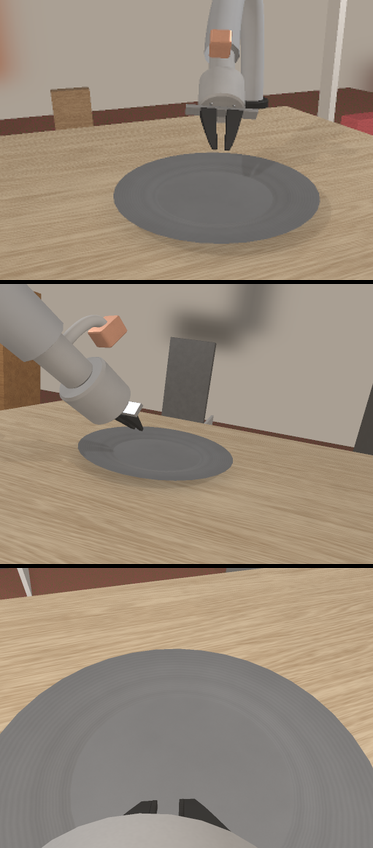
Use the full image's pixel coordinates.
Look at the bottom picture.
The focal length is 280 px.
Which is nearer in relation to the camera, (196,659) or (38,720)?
(38,720)

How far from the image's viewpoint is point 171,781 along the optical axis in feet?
0.63

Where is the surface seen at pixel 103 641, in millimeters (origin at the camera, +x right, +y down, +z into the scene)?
(-89, -71, 306)

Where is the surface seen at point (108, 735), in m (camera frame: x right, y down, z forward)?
(-0.059, 0.021, 0.216)

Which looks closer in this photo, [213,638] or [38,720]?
[38,720]

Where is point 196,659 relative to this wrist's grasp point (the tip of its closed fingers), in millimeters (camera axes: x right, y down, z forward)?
(18, -91, 138)

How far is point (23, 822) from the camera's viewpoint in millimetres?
162

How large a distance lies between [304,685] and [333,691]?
0.03 meters

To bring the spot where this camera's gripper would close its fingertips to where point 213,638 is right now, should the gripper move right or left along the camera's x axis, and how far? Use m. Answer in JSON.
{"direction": "right", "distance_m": 0.039}

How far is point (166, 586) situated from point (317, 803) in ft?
1.13

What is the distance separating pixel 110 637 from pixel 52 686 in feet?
0.34

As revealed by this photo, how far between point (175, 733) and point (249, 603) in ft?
0.81

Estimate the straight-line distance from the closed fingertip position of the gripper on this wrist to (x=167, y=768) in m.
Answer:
0.07

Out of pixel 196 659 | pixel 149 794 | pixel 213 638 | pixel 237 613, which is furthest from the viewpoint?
pixel 237 613

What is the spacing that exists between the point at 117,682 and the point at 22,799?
4.51 inches

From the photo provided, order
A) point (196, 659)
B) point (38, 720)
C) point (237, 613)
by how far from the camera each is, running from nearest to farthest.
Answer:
point (38, 720), point (196, 659), point (237, 613)

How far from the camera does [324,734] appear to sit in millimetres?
217

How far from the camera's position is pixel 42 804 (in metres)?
0.17

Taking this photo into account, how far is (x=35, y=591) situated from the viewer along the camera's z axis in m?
2.23

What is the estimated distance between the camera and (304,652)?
0.31 m

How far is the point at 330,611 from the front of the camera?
384 mm

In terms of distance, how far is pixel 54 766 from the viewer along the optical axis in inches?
7.55

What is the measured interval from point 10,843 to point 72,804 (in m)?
0.04

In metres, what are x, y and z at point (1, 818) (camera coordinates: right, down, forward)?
(-0.105, 0.062, 0.162)

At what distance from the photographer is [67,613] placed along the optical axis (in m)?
0.34
